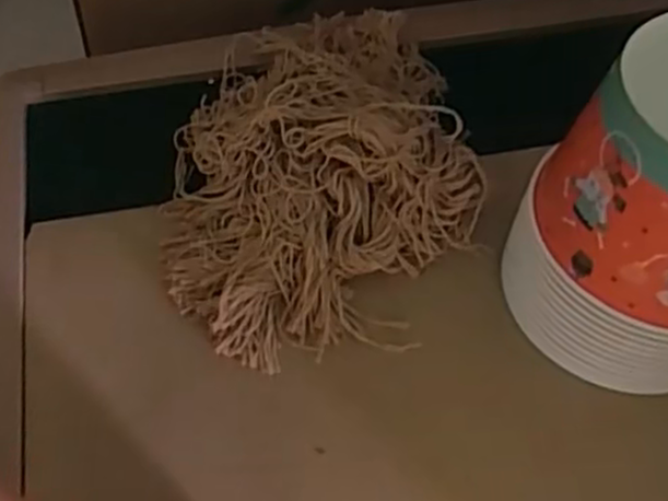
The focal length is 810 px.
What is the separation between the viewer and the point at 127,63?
2.400ft

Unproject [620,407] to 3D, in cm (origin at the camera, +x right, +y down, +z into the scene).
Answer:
(19.1, 10.3, 60.1)

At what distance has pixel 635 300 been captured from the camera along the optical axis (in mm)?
525

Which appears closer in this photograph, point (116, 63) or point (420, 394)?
point (420, 394)

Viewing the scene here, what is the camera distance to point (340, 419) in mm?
582

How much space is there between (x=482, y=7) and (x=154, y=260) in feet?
1.330

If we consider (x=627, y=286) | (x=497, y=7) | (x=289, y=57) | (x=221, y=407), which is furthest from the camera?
(x=497, y=7)

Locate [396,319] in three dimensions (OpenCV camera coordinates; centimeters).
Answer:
(4.3, 4.9, 61.7)

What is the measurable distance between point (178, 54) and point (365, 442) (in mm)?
396

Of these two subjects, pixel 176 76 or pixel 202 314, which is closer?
pixel 202 314

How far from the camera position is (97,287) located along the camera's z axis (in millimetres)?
620

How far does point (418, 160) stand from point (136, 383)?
0.263 metres

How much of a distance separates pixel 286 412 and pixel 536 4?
0.461 metres

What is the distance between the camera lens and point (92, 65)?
0.726m

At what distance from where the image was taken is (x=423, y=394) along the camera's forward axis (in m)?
0.595

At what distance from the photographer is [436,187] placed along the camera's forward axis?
2.031 ft

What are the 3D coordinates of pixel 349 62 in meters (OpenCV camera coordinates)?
(0.013, -0.161, 0.688)

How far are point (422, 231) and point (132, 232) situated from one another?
22.8 centimetres

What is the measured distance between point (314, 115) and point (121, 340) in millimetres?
224

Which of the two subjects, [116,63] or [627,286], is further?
[116,63]

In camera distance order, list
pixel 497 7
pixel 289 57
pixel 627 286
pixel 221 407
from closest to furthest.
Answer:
1. pixel 627 286
2. pixel 221 407
3. pixel 289 57
4. pixel 497 7

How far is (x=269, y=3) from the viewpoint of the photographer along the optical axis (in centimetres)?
91.6

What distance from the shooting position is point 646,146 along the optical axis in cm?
45.1
